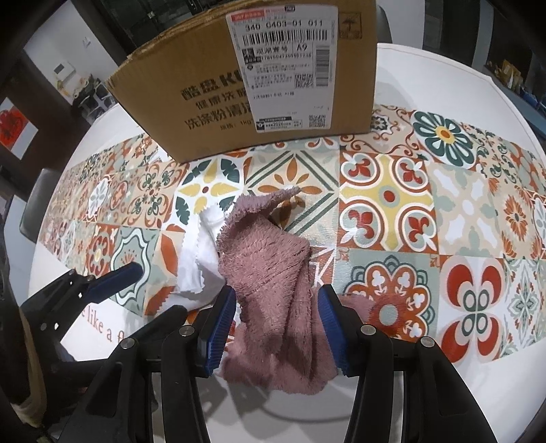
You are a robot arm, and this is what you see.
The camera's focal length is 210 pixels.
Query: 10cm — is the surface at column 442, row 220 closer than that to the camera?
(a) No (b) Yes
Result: (a)
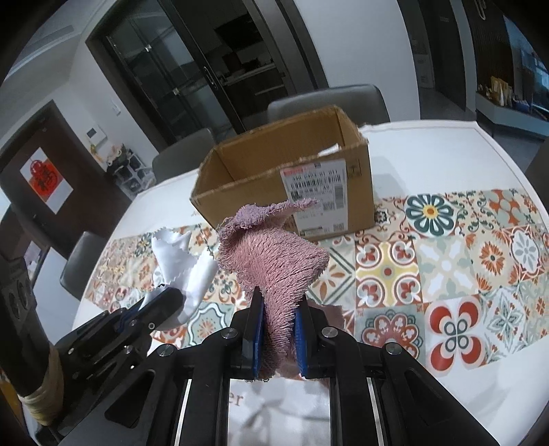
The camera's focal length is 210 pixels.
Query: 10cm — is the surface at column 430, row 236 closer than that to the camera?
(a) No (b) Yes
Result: (a)
